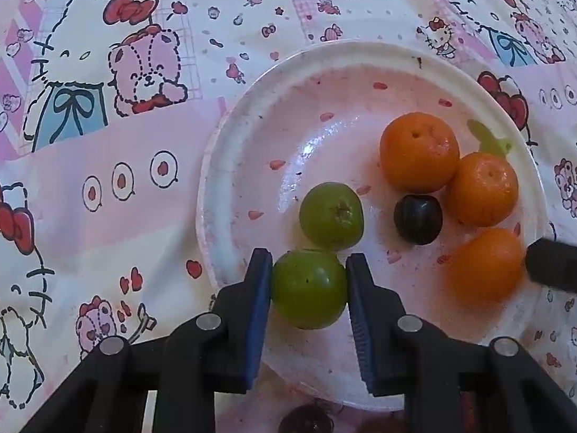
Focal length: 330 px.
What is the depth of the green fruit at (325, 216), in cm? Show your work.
Real size ≈ 2.9 cm
Opposite edges: (299, 220), (363, 212)
Size in the image = √((363 − 299)² + (220 − 212)²) = 64 px
Distance = focal length × real size / size in the image = 330 × 2.9 / 64 = 15.0 cm
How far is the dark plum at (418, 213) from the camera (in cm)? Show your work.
Real size ≈ 2.6 cm
Opposite edges: (418, 194), (418, 245)
Size in the image = 245 − 194 = 51 px
Distance = focal length × real size / size in the image = 330 × 2.6 / 51 = 16.8 cm
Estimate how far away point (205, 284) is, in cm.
13.9
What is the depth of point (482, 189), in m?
0.153
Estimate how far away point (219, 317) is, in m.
0.079
